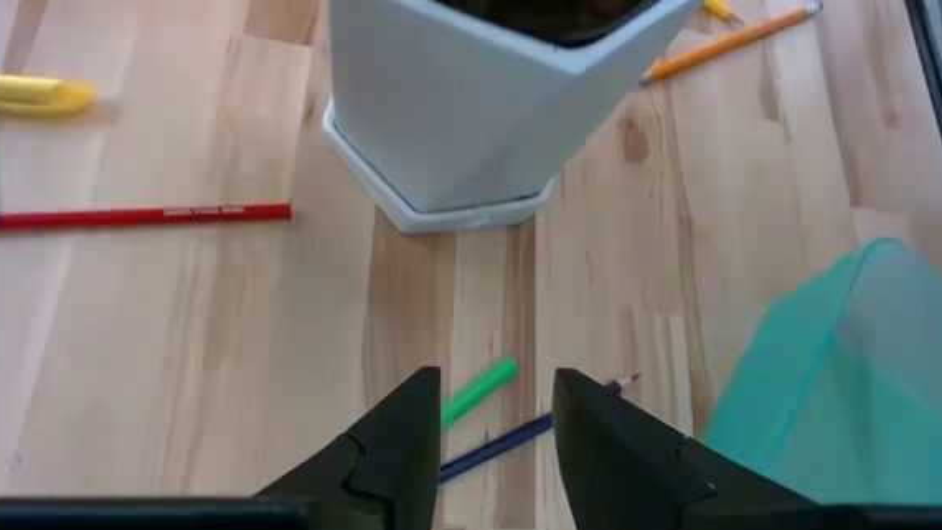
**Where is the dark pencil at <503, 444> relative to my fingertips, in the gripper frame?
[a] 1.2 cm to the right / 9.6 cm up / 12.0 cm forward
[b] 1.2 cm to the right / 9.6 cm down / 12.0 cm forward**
b

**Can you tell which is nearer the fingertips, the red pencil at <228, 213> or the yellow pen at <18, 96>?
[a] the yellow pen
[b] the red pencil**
b

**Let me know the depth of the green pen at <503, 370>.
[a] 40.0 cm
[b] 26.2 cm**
b

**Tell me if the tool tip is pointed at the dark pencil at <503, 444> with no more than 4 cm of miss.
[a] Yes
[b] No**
b

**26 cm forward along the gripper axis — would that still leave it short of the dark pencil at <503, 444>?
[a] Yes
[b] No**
b

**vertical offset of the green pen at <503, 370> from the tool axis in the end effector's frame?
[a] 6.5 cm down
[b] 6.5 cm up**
a

